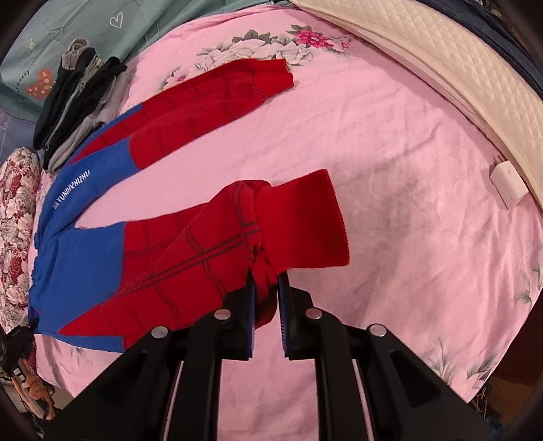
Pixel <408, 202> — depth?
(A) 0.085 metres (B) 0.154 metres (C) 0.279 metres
(B)
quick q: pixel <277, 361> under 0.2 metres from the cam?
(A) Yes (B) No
(A)
